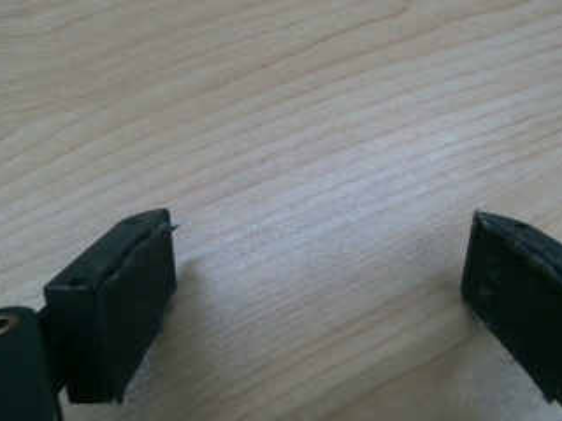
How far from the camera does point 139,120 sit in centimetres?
13.4

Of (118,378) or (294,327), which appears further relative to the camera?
(294,327)

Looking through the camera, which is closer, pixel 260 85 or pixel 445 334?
pixel 445 334

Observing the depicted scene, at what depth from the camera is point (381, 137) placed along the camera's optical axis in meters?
0.132

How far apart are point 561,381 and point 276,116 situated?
0.352ft

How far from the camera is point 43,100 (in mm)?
138

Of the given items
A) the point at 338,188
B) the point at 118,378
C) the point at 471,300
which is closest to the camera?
the point at 118,378

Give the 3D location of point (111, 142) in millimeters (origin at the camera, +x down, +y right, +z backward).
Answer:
(-23, -58, -129)

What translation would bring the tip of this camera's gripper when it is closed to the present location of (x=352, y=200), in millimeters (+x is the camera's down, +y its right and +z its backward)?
(-11, 12, -7)

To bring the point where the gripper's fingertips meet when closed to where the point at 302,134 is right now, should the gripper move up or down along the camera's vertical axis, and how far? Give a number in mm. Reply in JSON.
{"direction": "up", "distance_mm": 34}

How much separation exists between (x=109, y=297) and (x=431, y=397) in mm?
80

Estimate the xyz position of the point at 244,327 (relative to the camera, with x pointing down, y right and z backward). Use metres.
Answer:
(0.031, -0.010, -0.102)

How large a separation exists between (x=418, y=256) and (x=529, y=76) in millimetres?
93

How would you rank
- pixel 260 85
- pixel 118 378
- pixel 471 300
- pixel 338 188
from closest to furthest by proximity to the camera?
pixel 118 378 < pixel 471 300 < pixel 338 188 < pixel 260 85

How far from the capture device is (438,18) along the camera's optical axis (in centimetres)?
16.2

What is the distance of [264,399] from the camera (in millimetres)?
94

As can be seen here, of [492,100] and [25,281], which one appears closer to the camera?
[25,281]

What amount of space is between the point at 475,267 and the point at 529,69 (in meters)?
0.108

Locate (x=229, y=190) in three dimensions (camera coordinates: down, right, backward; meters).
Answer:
(-0.006, -0.016, -0.121)

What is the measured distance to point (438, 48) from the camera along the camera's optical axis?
154 mm

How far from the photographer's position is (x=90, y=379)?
63 mm

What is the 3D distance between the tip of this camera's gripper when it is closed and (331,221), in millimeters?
7

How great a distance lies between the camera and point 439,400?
0.094 meters

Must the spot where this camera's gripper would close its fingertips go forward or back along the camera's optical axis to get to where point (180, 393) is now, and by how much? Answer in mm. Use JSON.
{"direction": "back", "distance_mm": 19}

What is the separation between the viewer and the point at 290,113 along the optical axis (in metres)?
0.137

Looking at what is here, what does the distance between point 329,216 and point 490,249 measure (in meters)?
0.049
